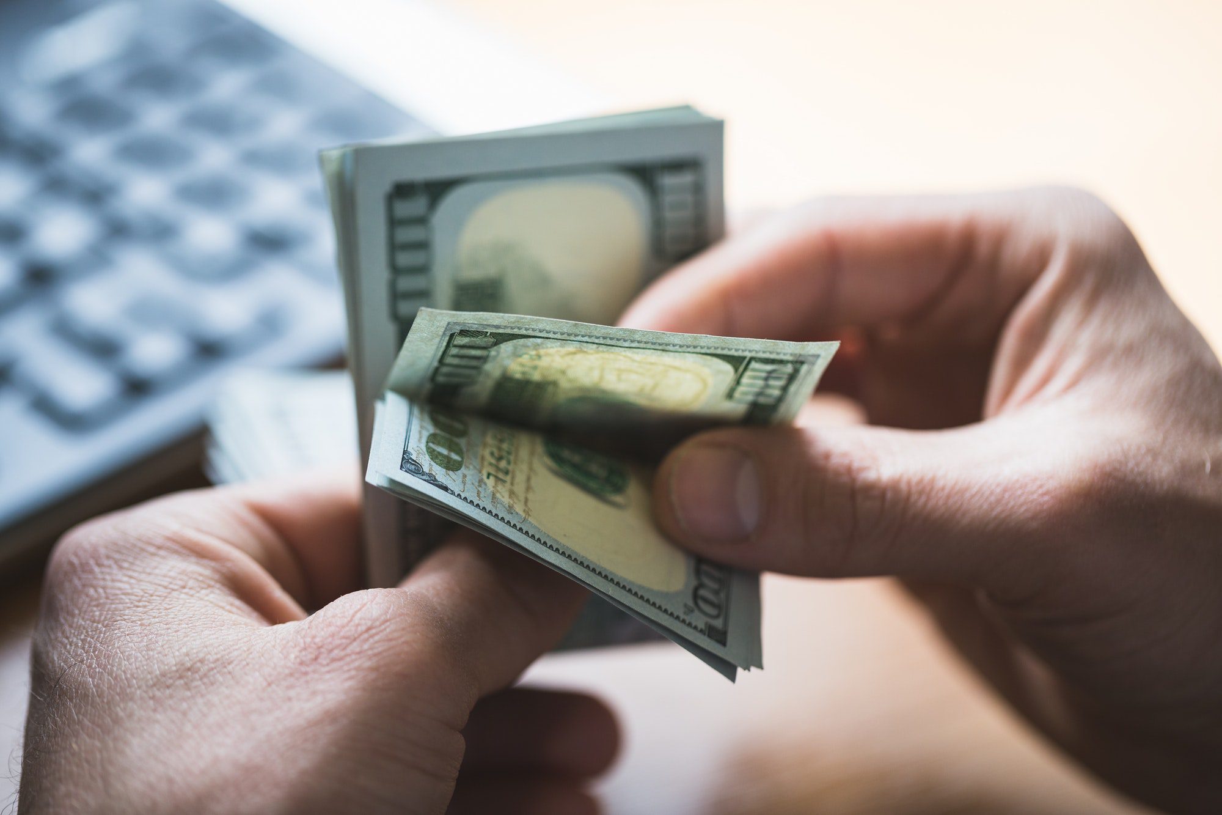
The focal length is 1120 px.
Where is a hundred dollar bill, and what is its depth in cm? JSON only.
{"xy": [508, 244], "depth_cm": 20.5}
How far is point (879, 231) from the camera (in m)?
0.217
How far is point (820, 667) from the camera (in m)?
0.237
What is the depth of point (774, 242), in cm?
21.5
